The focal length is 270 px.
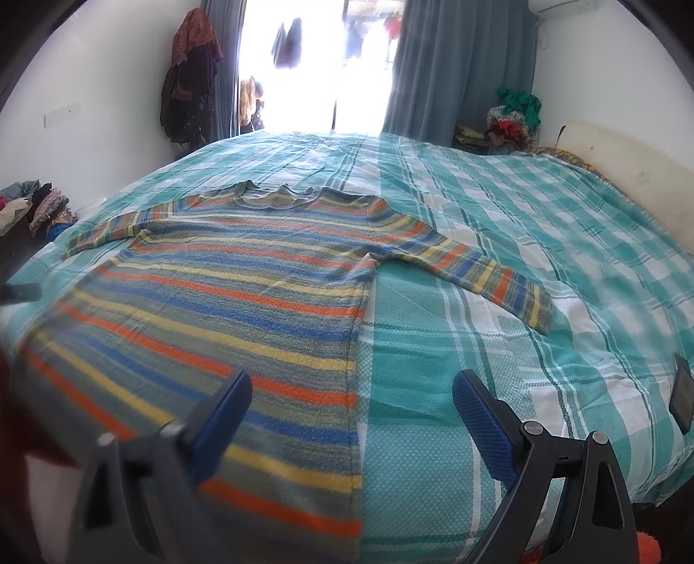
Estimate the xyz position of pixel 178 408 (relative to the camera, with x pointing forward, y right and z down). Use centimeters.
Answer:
(13.4, -10.9, 6.9)

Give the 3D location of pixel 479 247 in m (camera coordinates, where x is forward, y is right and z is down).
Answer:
(0.390, 0.207, -0.082)

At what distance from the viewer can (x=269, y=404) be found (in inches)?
5.93

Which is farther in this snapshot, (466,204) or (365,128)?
(365,128)

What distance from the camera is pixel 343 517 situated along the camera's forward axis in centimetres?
10.6

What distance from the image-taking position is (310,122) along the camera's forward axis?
2.419 metres

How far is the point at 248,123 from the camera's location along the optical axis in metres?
2.356

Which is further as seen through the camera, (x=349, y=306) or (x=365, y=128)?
(x=365, y=128)

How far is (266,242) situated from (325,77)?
111.60 inches

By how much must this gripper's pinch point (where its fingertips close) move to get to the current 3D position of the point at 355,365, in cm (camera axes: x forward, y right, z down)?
(5.6, 0.3, 1.0)

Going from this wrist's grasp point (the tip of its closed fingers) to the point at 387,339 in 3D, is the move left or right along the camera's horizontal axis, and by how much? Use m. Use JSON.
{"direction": "right", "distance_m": 0.029}

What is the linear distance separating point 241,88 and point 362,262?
307.0 centimetres

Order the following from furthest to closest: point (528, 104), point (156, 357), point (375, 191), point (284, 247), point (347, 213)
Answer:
point (528, 104) → point (375, 191) → point (347, 213) → point (284, 247) → point (156, 357)

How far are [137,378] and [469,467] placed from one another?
0.230 m

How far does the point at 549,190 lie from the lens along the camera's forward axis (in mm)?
804

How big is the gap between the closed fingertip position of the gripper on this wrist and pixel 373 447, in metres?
0.054

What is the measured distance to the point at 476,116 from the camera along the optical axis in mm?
1762

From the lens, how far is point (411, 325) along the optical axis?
0.230 m

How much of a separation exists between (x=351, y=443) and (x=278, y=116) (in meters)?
3.308

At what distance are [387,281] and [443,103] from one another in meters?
2.211

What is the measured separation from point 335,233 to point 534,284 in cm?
29.7

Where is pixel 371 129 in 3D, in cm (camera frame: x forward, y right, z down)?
(221.4, 20.2, -164.5)

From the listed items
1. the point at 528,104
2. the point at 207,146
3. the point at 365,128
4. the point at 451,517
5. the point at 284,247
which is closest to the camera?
the point at 451,517

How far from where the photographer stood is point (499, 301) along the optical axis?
27.8 cm

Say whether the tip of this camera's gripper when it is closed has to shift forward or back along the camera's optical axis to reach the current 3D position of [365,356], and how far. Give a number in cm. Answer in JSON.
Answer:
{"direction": "forward", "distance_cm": 6.6}

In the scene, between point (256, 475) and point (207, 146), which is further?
point (207, 146)

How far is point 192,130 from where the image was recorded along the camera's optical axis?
1677mm
